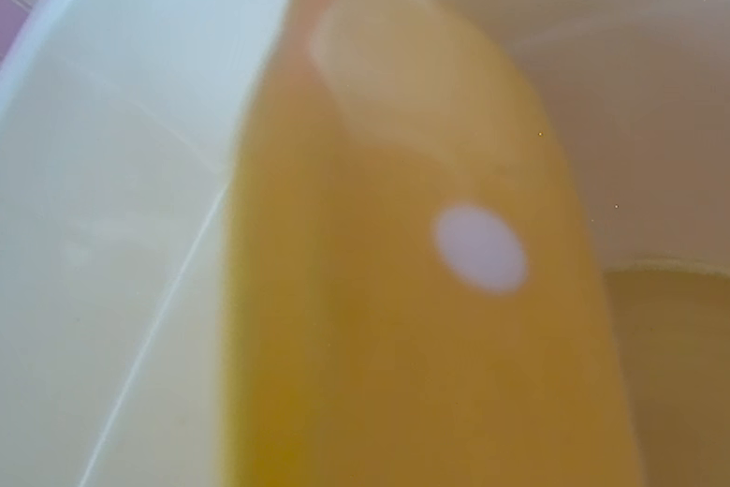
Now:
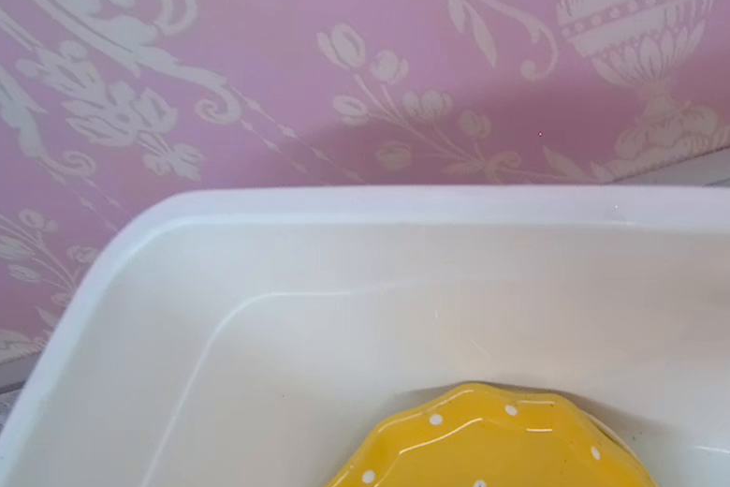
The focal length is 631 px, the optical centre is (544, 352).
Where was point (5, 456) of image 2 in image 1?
out of view
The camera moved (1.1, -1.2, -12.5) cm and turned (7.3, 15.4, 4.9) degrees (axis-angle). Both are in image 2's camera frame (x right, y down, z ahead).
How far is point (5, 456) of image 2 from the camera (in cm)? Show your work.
In image 1: out of view, so can't triangulate
Estimated depth ≈ 21.5 cm
